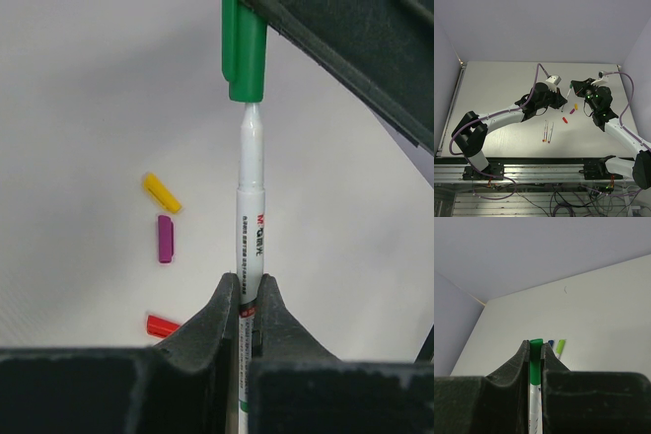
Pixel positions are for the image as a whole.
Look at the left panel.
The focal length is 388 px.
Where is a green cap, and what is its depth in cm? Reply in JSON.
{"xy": [244, 49], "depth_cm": 11.2}
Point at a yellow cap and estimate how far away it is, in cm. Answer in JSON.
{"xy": [162, 192], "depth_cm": 34.9}
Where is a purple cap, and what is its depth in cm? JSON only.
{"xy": [165, 239], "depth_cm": 33.7}
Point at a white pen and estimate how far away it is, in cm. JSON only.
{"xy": [250, 197], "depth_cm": 12.8}
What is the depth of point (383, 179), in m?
0.521
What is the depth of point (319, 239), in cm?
43.2
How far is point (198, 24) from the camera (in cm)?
44.7
